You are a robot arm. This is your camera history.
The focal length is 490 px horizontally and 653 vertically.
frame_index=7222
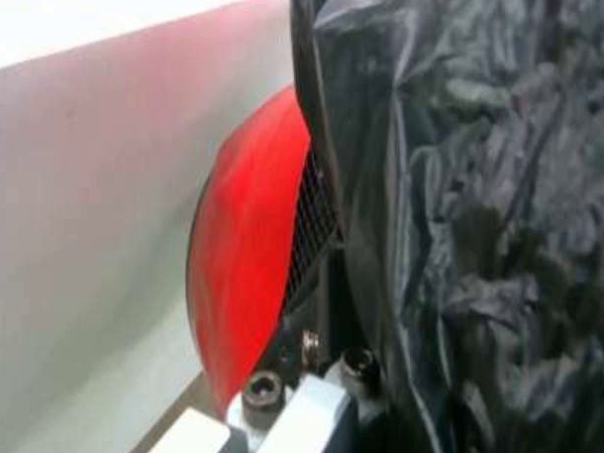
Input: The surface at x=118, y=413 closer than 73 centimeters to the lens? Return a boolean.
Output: true
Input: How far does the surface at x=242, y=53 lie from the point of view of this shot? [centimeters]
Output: ~31.3 centimeters
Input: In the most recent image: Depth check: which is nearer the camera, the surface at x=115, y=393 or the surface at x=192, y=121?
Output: the surface at x=192, y=121
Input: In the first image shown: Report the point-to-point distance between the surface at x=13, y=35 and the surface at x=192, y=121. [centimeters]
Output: ~12.6 centimeters
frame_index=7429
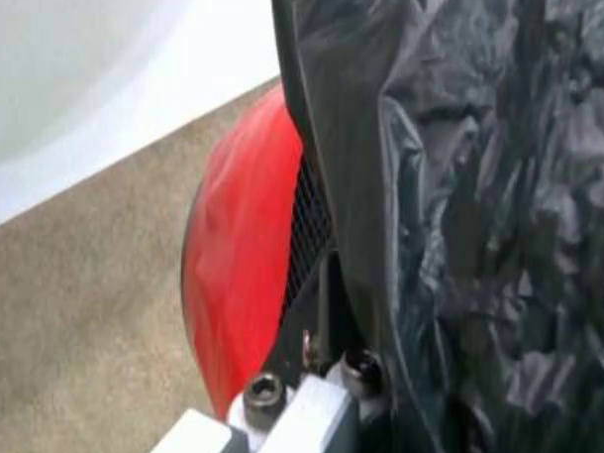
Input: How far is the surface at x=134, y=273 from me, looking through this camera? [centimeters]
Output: ~57.4 centimeters
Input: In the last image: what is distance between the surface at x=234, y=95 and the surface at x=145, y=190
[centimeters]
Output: ~18.4 centimeters
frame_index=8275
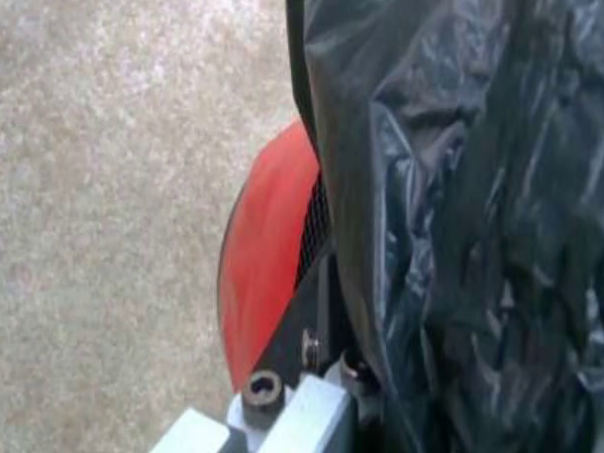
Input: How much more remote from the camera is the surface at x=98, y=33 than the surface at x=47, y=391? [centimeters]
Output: ~12.9 centimeters
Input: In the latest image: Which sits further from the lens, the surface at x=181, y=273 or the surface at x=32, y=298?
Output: the surface at x=181, y=273
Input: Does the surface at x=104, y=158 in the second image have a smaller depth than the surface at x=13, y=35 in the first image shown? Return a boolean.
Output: false
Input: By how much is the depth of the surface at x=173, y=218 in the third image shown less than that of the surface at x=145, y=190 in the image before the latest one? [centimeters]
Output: 13.9 centimeters
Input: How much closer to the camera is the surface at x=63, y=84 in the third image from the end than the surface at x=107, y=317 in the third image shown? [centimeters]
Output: 20.8 centimeters
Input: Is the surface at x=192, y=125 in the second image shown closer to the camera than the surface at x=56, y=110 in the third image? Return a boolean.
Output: false
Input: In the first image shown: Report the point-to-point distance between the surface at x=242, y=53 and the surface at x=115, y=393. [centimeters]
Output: ~26.0 centimeters
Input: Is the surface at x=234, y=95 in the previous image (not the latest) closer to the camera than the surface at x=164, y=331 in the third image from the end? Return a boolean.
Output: false
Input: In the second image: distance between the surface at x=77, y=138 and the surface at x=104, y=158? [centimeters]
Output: ~8.5 centimeters
